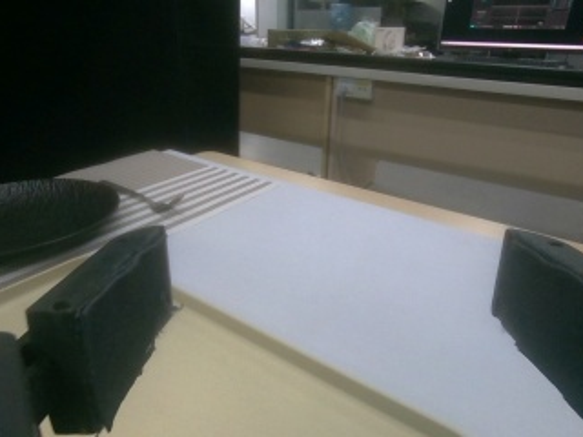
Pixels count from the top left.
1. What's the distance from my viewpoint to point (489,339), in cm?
about 31.2 cm
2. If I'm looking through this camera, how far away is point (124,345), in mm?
about 78 mm
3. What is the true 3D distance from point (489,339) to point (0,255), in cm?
about 46.2 cm
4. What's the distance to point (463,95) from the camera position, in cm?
about 108.7 cm
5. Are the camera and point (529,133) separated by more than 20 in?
yes
